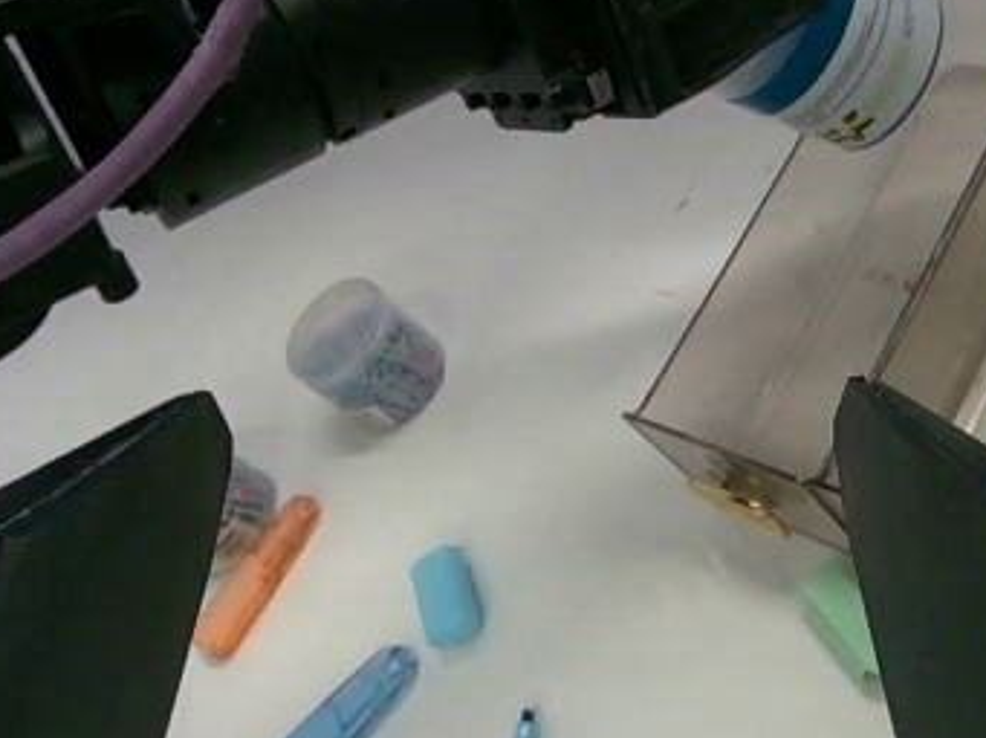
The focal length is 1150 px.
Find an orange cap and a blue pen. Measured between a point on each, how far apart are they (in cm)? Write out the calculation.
Orange cap: pixel (238, 603), depth: about 54.2 cm
Blue pen: pixel (342, 722), depth: about 46.7 cm
Offset in the image plane: about 7.0 cm
Depth offset = 54.2 - 46.7 = 7.5 cm
Total distance = sqrt(offset in the image plane^2 + depth offset^2) = sqrt(7.0^2 + 7.5^2) = 10.3 cm
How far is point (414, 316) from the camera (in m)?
0.61
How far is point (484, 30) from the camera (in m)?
0.31
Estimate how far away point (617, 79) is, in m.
0.31
